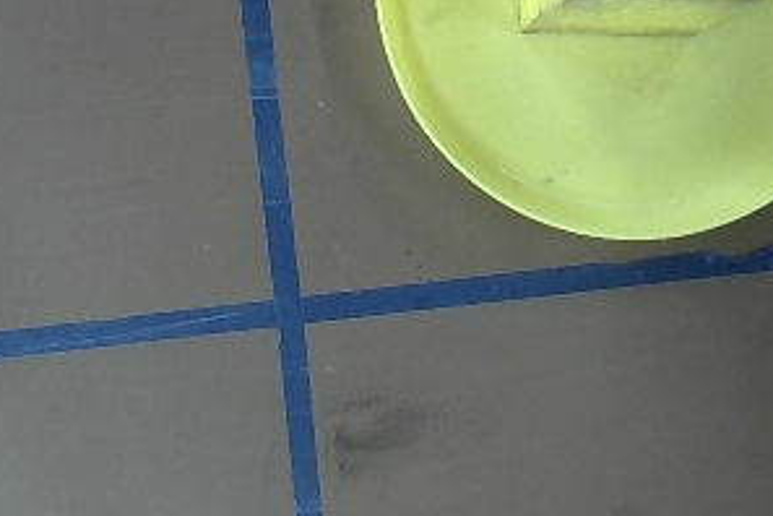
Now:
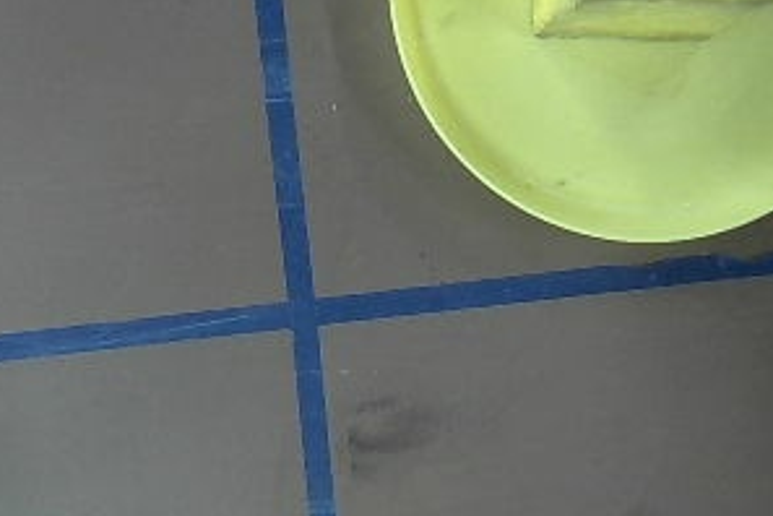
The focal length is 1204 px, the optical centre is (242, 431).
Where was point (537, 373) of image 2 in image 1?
[524, 372]
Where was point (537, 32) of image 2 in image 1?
[524, 28]
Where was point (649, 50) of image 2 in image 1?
[636, 47]
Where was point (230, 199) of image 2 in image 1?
[215, 196]
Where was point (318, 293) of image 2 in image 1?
[305, 290]
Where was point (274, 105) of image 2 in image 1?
[259, 102]
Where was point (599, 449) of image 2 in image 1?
[587, 447]
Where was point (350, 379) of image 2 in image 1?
[336, 377]
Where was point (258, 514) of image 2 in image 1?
[245, 514]
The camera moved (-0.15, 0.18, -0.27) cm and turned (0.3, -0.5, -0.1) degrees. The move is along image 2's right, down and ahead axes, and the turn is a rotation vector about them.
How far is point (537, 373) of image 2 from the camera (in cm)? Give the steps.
In image 1: (524, 372)
Lens distortion: small
Corrected for the turn = (524, 372) rotated by (-0.3, 0.5, 0.1) degrees = (535, 379)
Disparity in y = 379 - 373 = 6 px, too small to triangulate
Depth by eye ~ 44.8 cm
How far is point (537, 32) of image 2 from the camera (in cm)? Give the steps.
In image 1: (524, 28)
Lens distortion: small
Corrected for the turn = (524, 28) rotated by (-0.3, 0.5, 0.1) degrees = (535, 35)
Disparity in y = 35 - 32 = 3 px, too small to triangulate
Depth by eye ~ 42.7 cm
